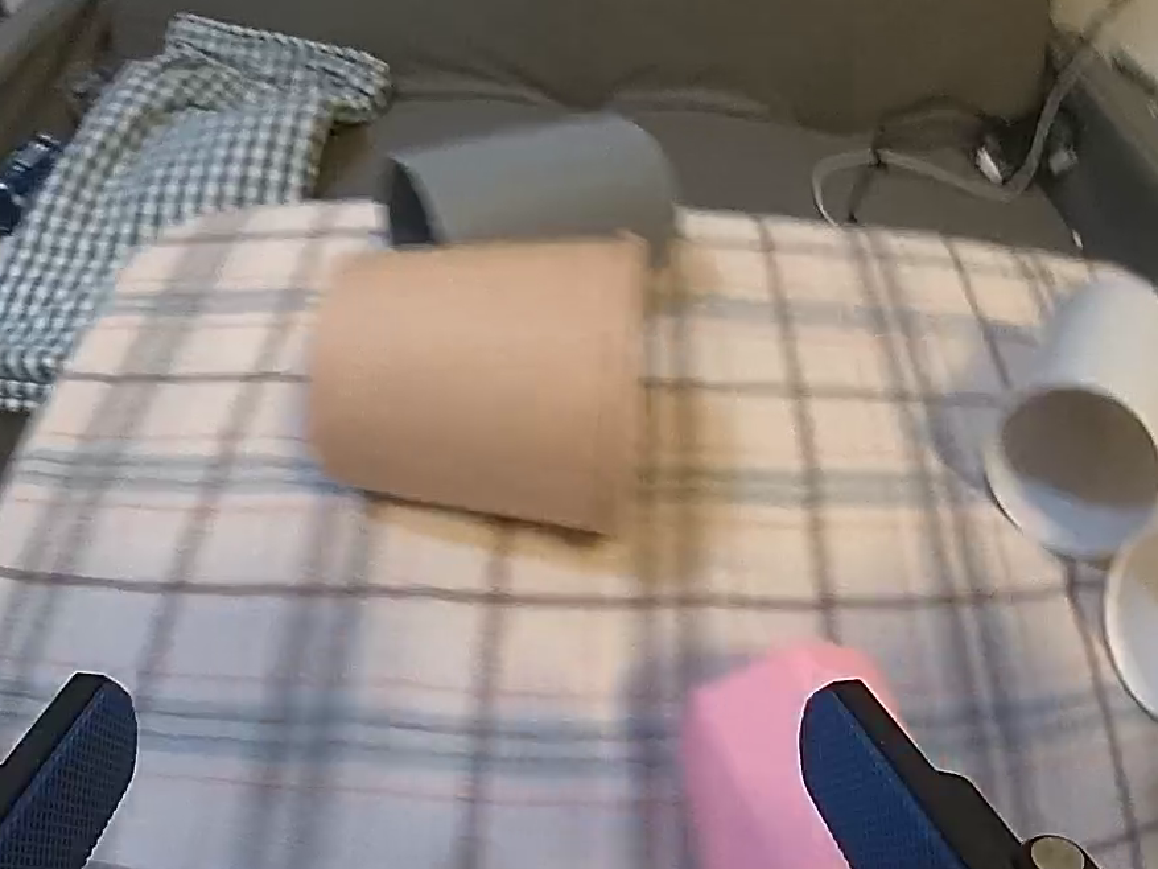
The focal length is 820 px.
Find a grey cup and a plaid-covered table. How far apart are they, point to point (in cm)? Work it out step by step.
Grey cup: pixel (536, 185), depth ≈ 27.1 cm
Plaid-covered table: pixel (365, 740), depth ≈ 21.1 cm
Offset in the image plane ≈ 17.9 cm
Depth offset = 27.1 - 21.1 = 6.0 cm
Straight-line distance = sqrt(offset in the image plane^2 + depth offset^2) = sqrt(17.9^2 + 6.0^2) = 18.9 cm
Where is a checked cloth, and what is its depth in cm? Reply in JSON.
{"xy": [180, 159], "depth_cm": 69.0}
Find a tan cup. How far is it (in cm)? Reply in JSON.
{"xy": [483, 383], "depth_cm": 20.4}
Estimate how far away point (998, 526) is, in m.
0.25
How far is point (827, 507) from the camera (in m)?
0.26
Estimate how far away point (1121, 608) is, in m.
0.21
